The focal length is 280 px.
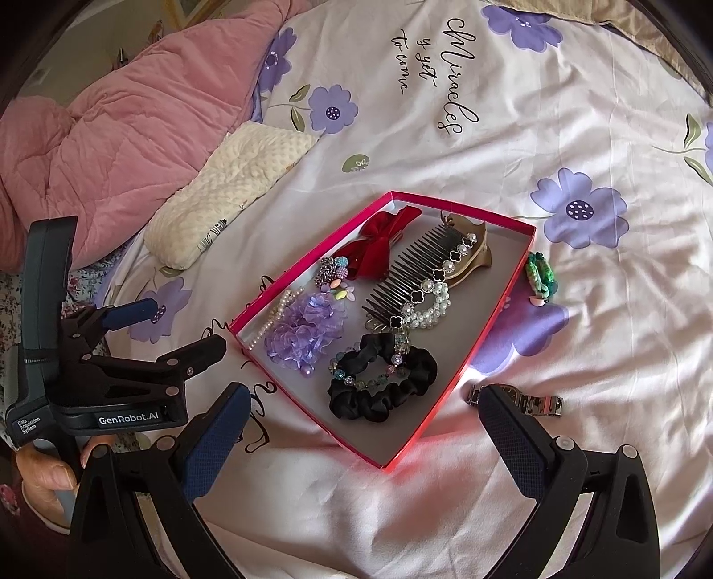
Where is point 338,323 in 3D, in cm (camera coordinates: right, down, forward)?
(-2.0, 1.5, 22.8)

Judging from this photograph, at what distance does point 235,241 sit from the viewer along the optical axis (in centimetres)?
43.1

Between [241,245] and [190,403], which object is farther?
[241,245]

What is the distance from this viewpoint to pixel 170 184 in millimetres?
480

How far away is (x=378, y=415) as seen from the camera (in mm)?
180

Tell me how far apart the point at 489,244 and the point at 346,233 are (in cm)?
17.4

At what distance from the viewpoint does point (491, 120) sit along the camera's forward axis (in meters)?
0.36

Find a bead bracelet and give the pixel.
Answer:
(383, 383)

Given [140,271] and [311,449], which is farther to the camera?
[140,271]

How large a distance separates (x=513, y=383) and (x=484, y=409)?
0.426 feet

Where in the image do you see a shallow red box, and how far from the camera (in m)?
(490,321), 0.193 m

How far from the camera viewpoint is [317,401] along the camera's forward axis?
8.26 inches

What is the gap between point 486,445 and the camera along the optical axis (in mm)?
159

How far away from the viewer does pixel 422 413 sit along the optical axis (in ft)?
0.59

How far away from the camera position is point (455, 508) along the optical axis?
127mm

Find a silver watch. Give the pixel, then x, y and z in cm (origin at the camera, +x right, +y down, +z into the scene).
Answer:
[542,403], at (14.1, 7.7, 17.2)

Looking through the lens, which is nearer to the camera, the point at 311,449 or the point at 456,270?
the point at 311,449

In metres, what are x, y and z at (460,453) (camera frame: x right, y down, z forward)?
(0.067, 0.101, 0.159)

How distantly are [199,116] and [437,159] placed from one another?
1.892 ft

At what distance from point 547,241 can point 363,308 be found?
251 mm
